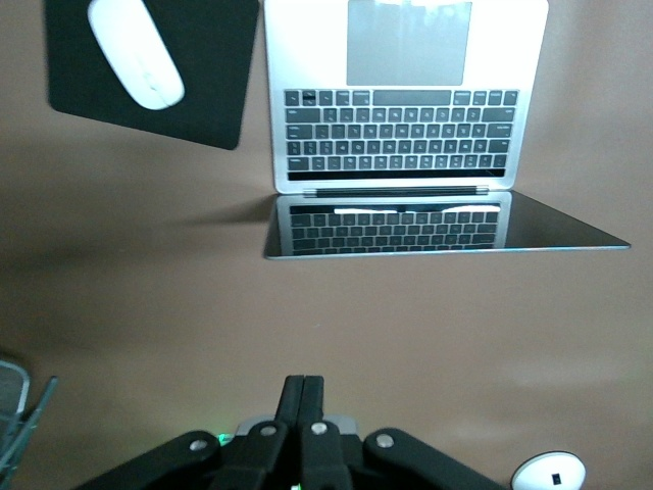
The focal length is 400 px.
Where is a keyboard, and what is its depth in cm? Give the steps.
Position in the image: (345, 132)
Edges: (286, 134), (511, 134)
Size in pixels = 511 − 286 = 225 px
True size ≈ 27.3 cm
Depth = focal length × true size ÷ size in pixels = 400 × 27.3 ÷ 225 = 48.5 cm
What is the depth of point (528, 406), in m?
0.679
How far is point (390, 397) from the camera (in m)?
0.645
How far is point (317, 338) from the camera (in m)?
0.584
